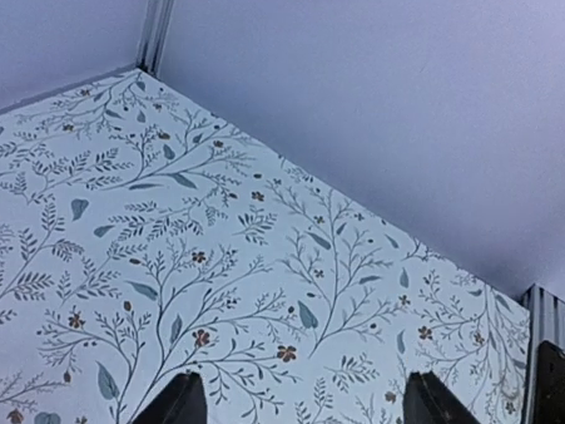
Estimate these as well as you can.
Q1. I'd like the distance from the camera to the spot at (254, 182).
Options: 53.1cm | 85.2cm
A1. 53.1cm

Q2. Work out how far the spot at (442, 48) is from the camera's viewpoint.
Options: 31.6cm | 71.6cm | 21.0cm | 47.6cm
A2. 47.6cm

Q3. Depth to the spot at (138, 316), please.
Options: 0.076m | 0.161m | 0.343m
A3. 0.343m

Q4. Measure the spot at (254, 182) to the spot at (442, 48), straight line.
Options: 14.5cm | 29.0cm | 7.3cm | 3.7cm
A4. 29.0cm

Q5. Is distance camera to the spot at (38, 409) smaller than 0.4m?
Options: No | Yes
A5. Yes

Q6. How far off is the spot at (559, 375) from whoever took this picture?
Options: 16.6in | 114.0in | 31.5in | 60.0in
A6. 16.6in

